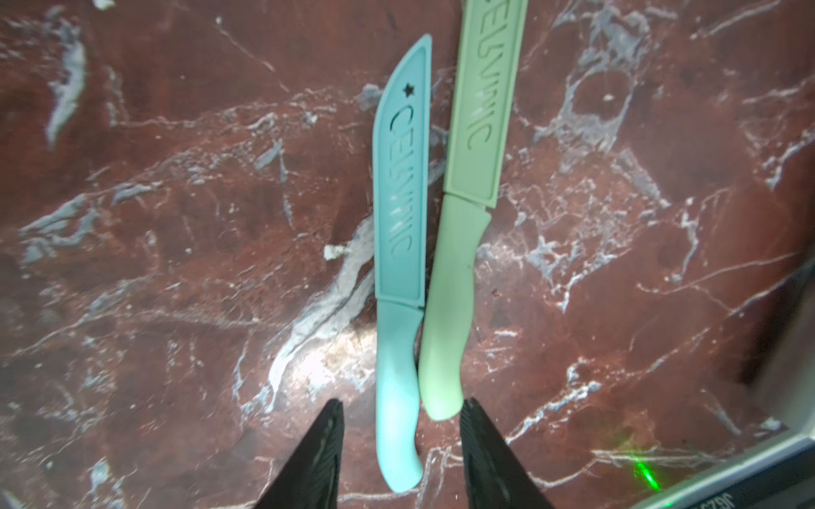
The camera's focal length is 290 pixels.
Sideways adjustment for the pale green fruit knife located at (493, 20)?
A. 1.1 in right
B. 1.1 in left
A. 1.1 in right
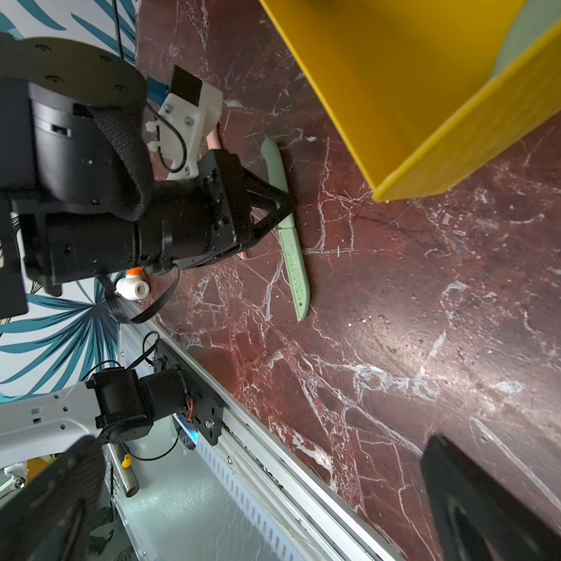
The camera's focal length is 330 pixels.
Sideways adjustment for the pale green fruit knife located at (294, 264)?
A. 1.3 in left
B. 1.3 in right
B. 1.3 in right
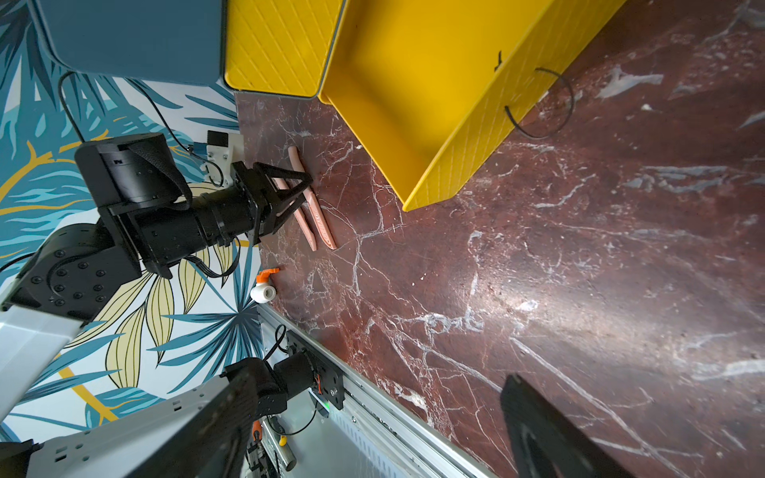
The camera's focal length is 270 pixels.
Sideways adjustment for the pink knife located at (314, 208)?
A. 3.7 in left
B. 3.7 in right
A. 3.7 in left
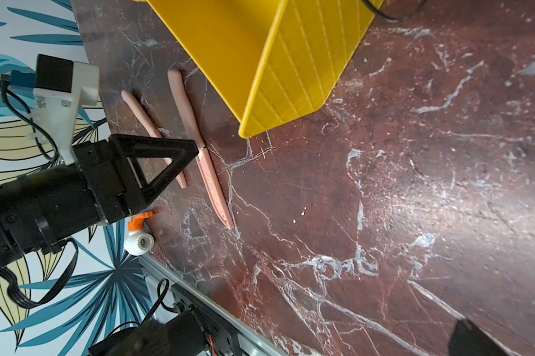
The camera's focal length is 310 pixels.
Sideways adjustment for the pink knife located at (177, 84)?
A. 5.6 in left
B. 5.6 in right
A. 5.6 in left
